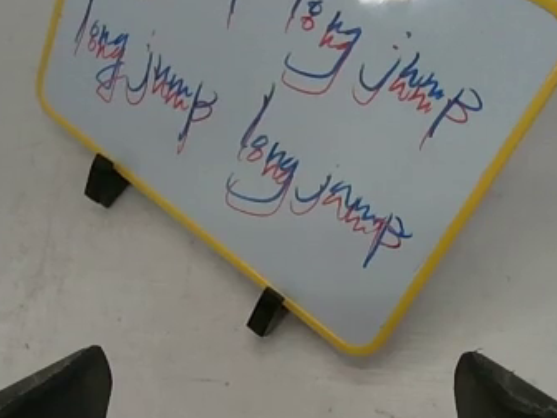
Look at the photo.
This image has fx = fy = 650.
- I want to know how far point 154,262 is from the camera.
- approximately 438 millimeters
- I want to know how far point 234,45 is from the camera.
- approximately 379 millimeters
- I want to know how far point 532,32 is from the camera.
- approximately 295 millimeters
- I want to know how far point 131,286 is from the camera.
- approximately 434 millimeters
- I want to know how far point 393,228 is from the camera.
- approximately 344 millimeters
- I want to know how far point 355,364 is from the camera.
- approximately 392 millimeters
